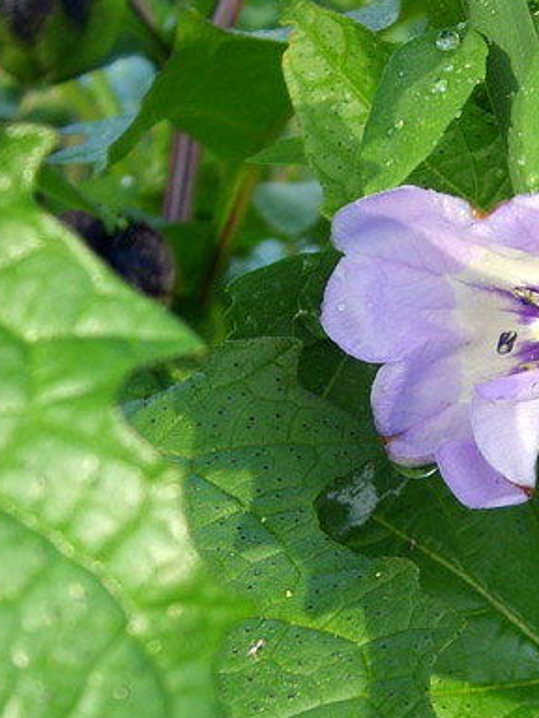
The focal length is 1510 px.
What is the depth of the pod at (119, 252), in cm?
43.0
